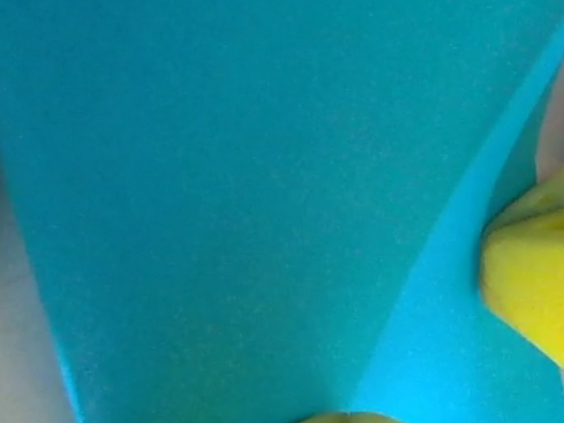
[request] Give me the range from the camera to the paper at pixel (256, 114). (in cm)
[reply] 7.2 cm
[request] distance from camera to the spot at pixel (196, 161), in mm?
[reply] 69 mm
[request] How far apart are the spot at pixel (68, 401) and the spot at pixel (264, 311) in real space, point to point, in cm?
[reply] 2.5 cm
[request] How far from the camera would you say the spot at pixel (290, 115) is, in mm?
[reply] 75 mm
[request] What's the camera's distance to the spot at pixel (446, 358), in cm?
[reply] 11.0 cm
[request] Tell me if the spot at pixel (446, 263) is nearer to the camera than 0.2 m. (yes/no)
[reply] yes
